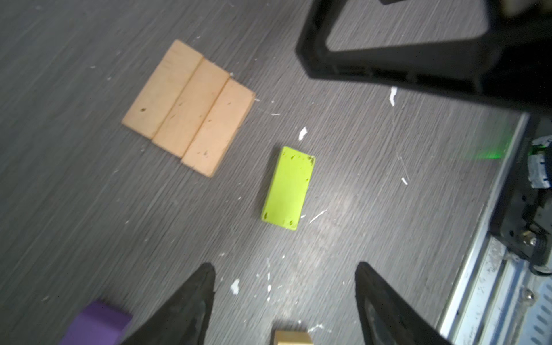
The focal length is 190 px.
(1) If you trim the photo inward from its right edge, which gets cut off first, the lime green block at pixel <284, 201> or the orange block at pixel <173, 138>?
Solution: the lime green block
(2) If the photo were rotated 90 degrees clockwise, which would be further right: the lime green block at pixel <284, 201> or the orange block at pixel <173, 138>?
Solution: the orange block
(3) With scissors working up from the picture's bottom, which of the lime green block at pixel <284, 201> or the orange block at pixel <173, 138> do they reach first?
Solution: the lime green block
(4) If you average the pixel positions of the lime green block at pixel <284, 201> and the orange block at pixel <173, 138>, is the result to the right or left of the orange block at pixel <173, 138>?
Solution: right
